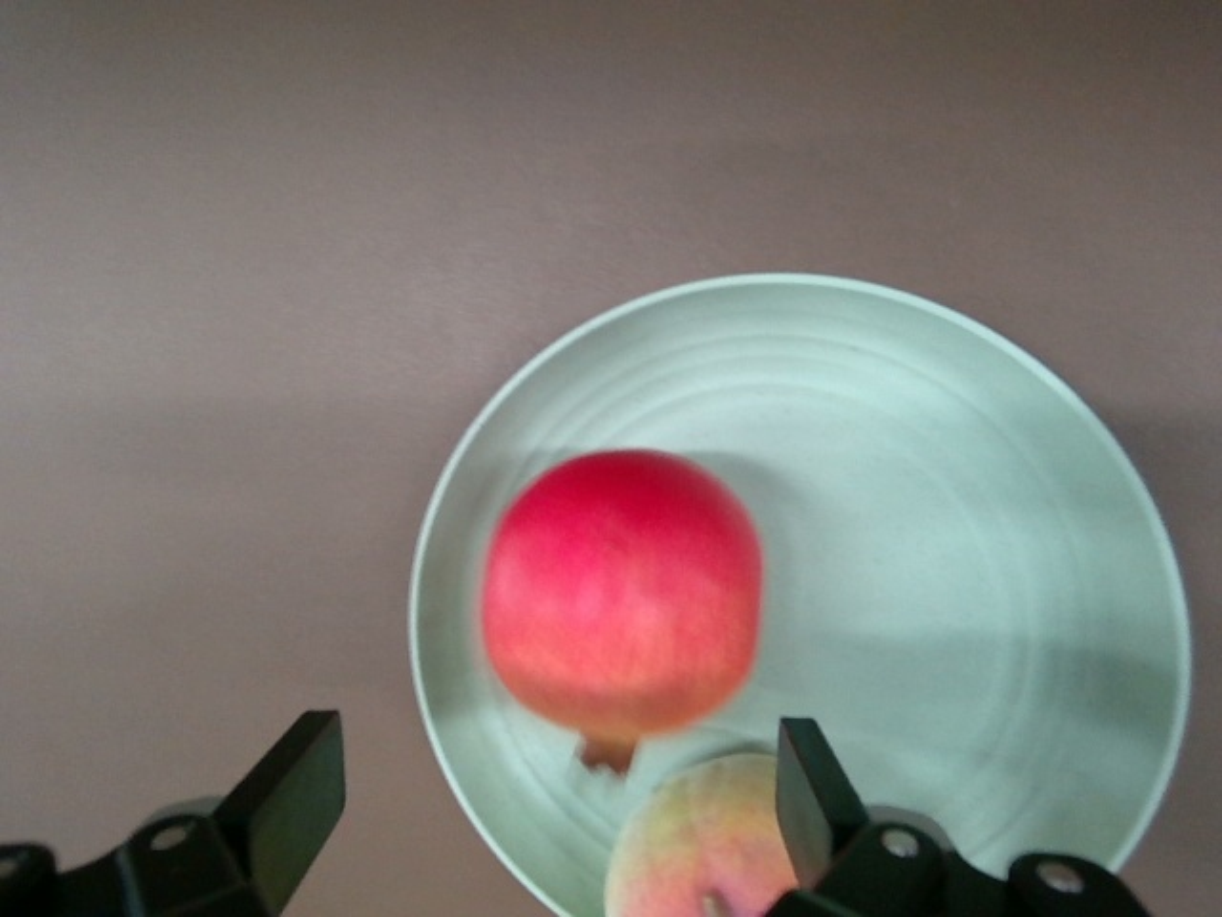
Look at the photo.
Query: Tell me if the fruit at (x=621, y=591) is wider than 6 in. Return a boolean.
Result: false
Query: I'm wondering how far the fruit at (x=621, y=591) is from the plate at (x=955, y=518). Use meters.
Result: 0.116 m
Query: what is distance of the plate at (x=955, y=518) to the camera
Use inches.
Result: 9.0 in
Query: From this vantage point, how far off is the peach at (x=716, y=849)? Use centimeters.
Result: 19.7 cm
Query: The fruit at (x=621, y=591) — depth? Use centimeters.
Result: 17.8 cm
